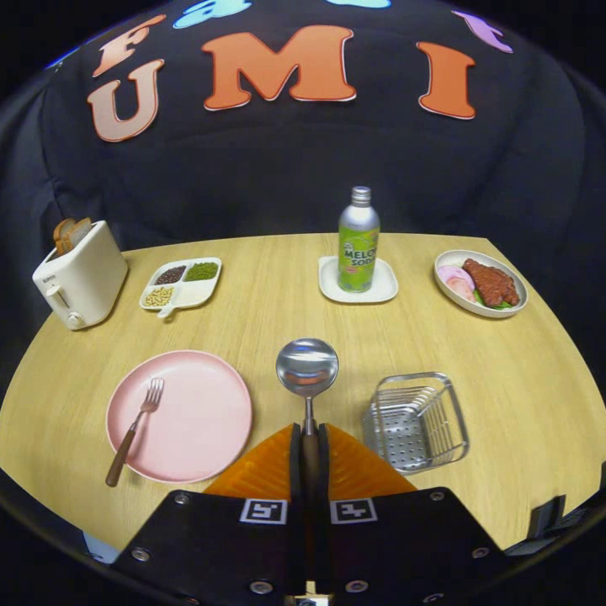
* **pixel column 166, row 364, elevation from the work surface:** 0.016 metres
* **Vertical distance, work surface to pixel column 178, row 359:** 0.017 metres
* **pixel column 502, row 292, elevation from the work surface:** 0.037 metres
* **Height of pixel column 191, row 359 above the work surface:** 0.016 metres
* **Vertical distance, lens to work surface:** 0.301 metres
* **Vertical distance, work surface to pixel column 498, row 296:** 0.033 metres
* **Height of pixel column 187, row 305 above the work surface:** 0.015 metres
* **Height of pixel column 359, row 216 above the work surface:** 0.155 metres
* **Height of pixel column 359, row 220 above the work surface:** 0.149 metres
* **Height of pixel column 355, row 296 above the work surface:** 0.000 metres
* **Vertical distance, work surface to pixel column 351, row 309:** 0.000 metres
